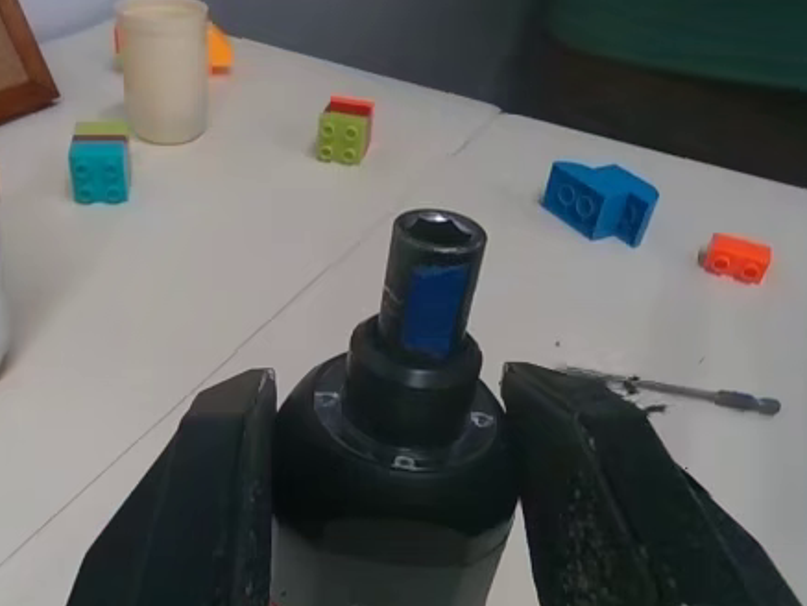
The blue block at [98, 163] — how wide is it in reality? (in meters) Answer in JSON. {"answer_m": 0.034}
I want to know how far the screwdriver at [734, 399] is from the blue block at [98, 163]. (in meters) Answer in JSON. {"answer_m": 0.359}
